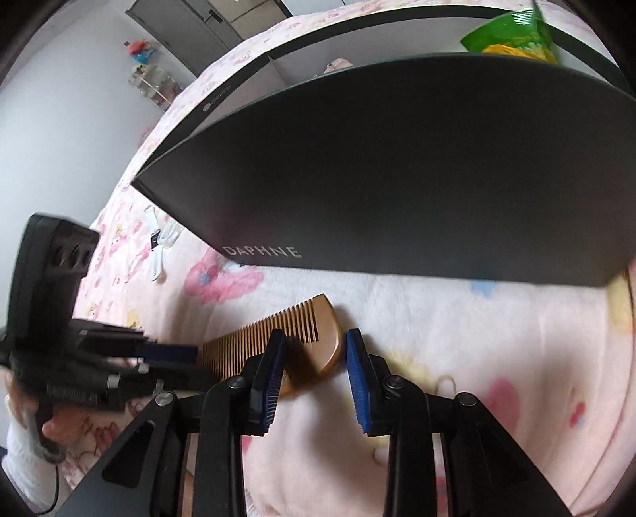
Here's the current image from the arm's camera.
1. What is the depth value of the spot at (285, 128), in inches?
2.6 in.
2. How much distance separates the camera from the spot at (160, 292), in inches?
8.7 in.
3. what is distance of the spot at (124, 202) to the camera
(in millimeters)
523 mm.
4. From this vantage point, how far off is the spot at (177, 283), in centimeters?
21.1 cm.
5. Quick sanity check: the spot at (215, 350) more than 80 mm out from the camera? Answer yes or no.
Yes.
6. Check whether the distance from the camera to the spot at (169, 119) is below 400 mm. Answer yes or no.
No.
